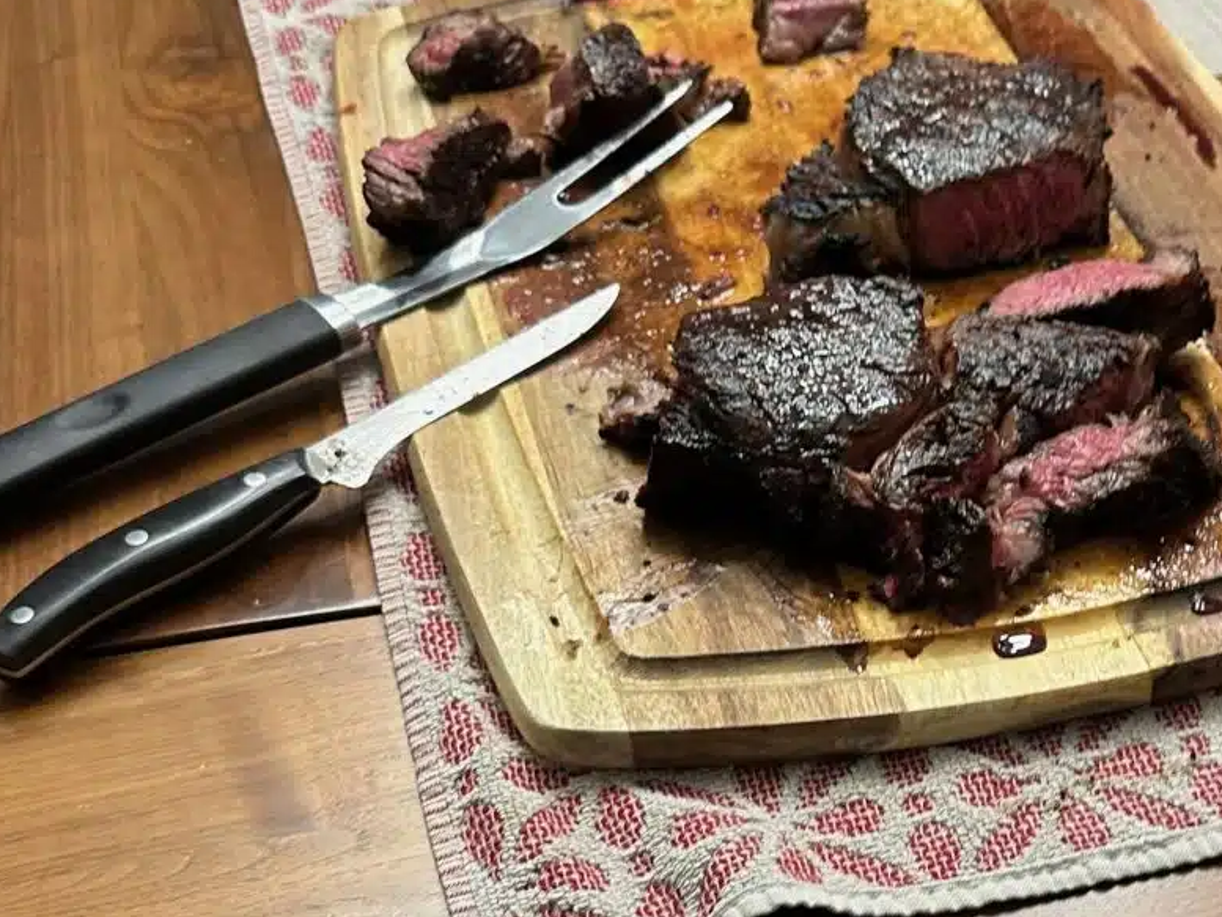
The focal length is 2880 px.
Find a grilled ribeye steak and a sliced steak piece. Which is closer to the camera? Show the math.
Grilled ribeye steak: at (947, 172), depth ~ 116.0 cm
Sliced steak piece: at (1062, 505), depth ~ 103.2 cm
Compare the depths: 103.2 < 116.0
Closer to the camera: sliced steak piece
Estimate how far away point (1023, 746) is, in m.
1.01
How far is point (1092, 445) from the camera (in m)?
1.05
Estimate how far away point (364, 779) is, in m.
0.99
